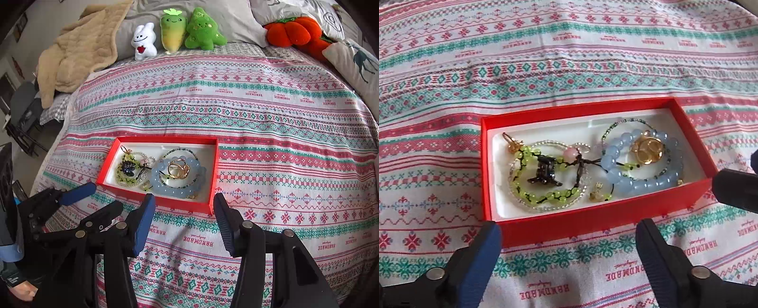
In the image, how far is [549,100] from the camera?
0.270 metres

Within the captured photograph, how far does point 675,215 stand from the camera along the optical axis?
0.207 meters

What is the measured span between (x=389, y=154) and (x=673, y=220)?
0.290 m

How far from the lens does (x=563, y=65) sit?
0.948ft

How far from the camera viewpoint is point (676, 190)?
0.167 metres

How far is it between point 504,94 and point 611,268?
21.2 cm

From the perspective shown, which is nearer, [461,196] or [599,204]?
[599,204]

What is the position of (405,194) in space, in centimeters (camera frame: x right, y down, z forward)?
(-15.0, 3.7, 18.7)

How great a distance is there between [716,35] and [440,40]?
499mm

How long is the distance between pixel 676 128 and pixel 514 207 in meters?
0.161

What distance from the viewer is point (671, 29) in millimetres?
368

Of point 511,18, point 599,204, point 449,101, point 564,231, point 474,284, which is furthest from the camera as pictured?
point 511,18

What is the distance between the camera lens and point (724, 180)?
4.48 inches

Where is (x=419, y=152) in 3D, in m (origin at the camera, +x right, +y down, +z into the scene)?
(-0.149, -0.002, 0.213)

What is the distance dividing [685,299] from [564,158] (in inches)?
5.76

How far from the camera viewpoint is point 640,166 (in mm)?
200

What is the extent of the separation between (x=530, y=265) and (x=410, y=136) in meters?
0.184

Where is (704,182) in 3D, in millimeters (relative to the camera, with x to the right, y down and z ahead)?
(105, 22, 169)

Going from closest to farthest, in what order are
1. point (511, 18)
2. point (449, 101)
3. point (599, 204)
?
point (599, 204), point (449, 101), point (511, 18)

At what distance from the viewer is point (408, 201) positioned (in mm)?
185

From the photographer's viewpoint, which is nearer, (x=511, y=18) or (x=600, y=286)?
(x=600, y=286)

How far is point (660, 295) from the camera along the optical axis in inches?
2.93

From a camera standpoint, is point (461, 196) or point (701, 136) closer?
point (461, 196)
